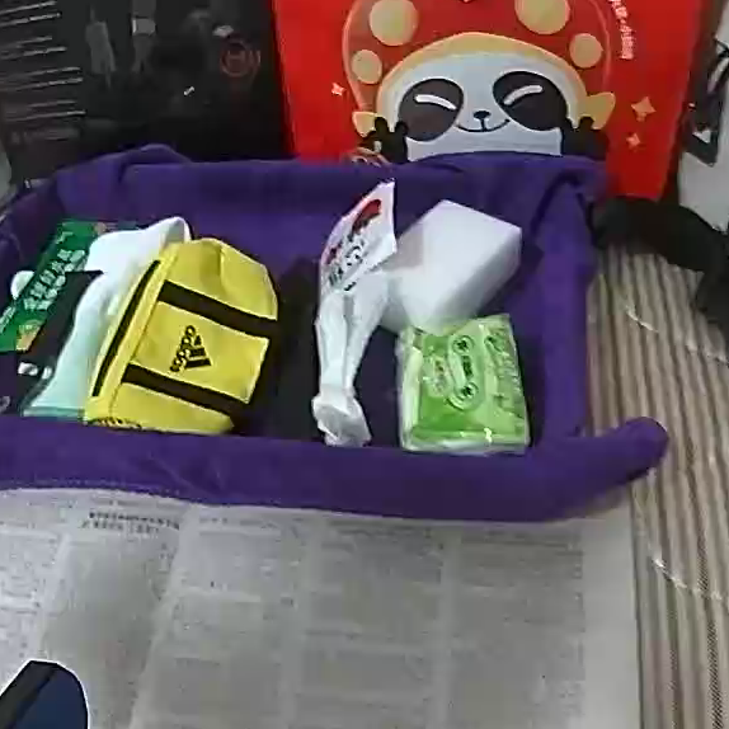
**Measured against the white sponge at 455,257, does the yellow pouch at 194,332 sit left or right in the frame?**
left

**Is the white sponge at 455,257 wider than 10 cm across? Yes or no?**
no

